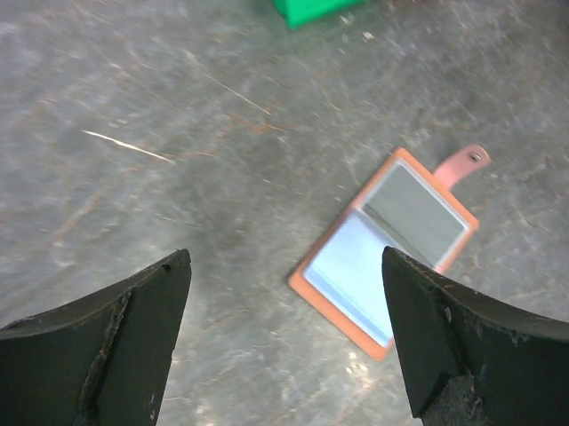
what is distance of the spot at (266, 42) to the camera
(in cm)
30 cm
